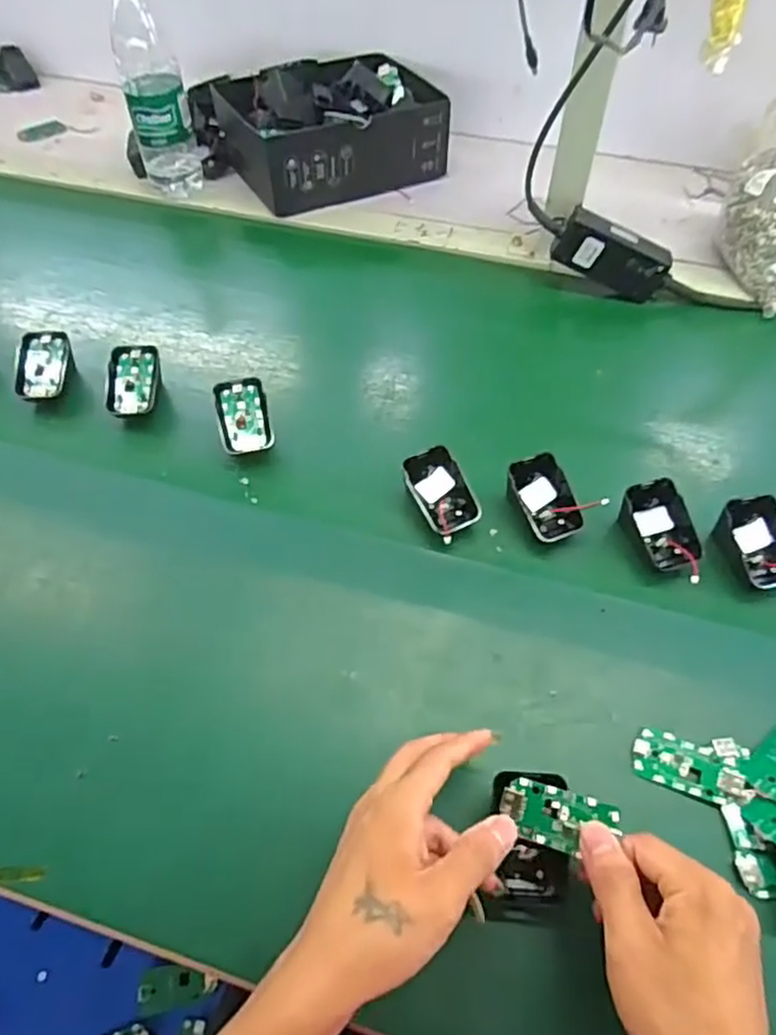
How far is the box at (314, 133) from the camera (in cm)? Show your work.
Opposite edges: (225, 152), (449, 100)
True span: about 29.0 cm
Span in the image = sqrt((449 - 225)^2 + (152 - 100)^2) = 230 px
Focal length: about 660 px
Distance = focal length * true span / span in the image = 660 * 29.0 / 230 = 83.2 cm
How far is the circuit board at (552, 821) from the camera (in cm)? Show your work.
Opposite edges: (500, 795), (621, 835)
True span: about 7.0 cm
Span in the image = sqrt((621 - 500)^2 + (835 - 795)^2) = 127 px
Distance = focal length * true span / span in the image = 660 * 7.0 / 127 = 36.4 cm
